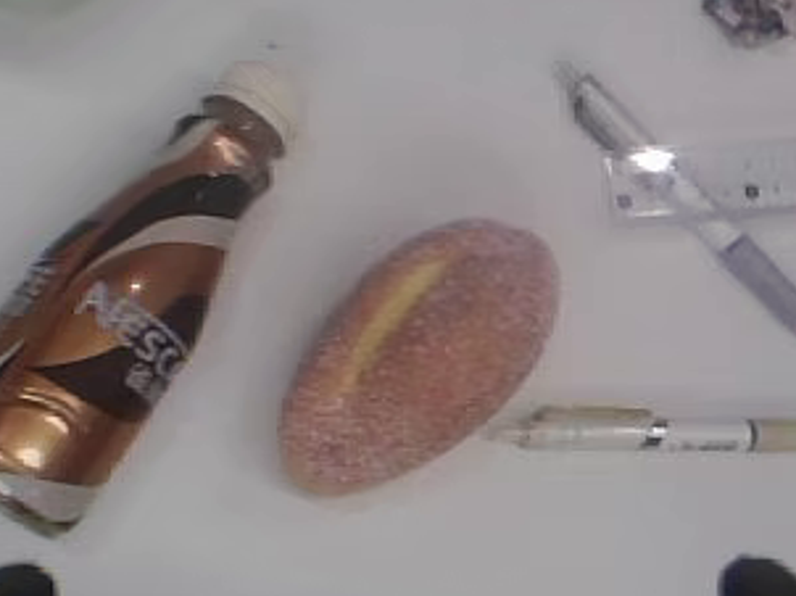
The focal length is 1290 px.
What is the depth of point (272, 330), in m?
0.451
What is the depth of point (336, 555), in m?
0.440
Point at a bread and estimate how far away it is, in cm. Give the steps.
Position in the image: (441, 330)
Opposite edges: (309, 491), (523, 234)
Size in the image = √((523 - 309)² + (491 - 234)²) = 334 px
True size ≈ 10.9 cm
Depth = focal length × true size / size in the image = 1290 × 10.9 / 334 = 42.1 cm
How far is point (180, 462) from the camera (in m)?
0.437
